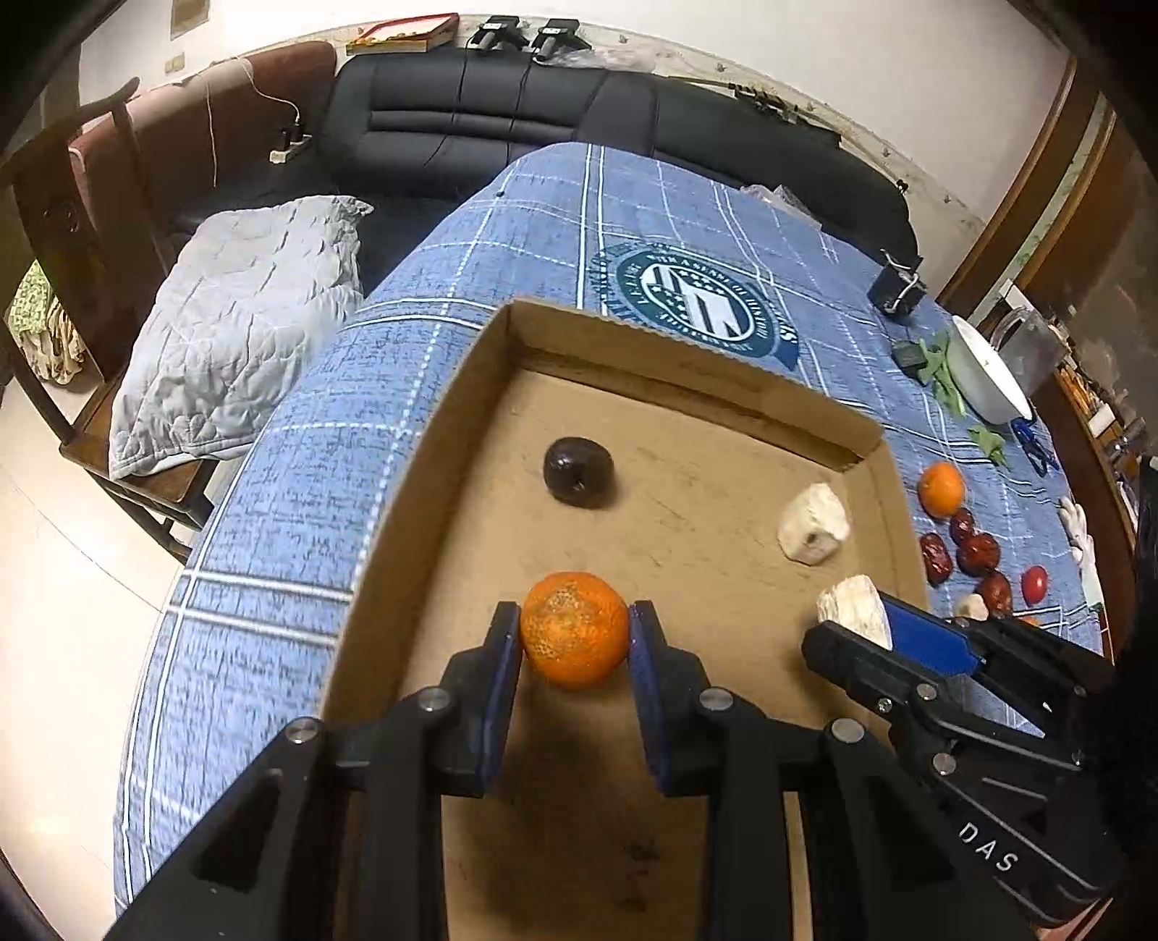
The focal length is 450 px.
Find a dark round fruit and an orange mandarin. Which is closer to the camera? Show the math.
Dark round fruit: pixel (577, 471), depth ≈ 15.3 cm
Orange mandarin: pixel (575, 628), depth ≈ 10.3 cm
Compare the depths: 10.3 < 15.3
Closer to the camera: orange mandarin
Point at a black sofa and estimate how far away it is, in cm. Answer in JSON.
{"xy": [506, 122], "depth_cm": 81.7}
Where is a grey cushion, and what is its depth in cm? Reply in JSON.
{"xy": [239, 318], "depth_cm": 39.1}
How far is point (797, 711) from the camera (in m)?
0.140
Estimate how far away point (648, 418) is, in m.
0.197
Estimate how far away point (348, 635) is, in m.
0.094
